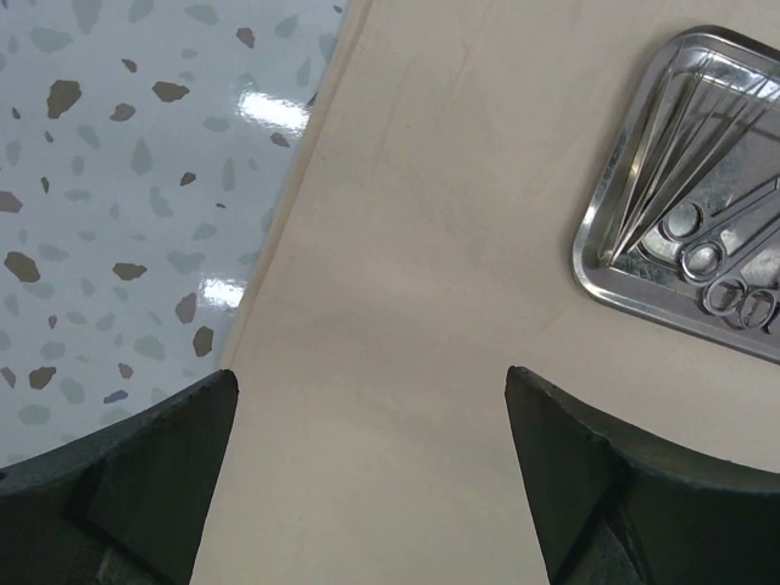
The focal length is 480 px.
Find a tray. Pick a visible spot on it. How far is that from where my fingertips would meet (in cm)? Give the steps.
Where the fingertips would meet: pixel (371, 375), depth: about 14.8 cm
Tray: pixel (608, 263), depth: about 29.6 cm
Ahead = object depth - fingertip depth = 29.6 - 14.8 = 14.8 cm
Right of the fingertips: about 14.0 cm
Down from the fingertips: about -4.5 cm
Total distance = sqrt(ahead^2 + right^2 + down^2) = sqrt(14.8^2 + 14.0^2 + (-4.5)^2) = 20.9 cm
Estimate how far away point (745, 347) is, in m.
0.315
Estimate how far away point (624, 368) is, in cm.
31.6
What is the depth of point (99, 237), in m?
0.278
